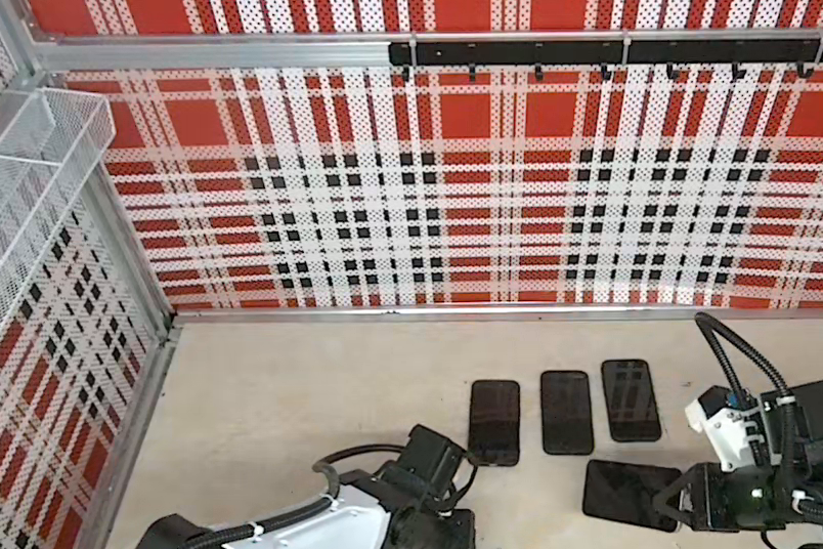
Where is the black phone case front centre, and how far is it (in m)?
(567, 420), 1.103 m
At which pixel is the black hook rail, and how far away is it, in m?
(403, 56), 0.895 m
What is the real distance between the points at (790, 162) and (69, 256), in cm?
102.0
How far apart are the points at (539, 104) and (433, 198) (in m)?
0.215
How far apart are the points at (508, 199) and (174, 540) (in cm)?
77.8
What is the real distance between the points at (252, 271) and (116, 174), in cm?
24.3
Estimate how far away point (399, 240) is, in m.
1.182
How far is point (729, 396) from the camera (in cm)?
76.1
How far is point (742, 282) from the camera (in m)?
1.252
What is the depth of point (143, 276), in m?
1.163
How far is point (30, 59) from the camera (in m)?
0.901
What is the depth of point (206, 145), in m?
1.039
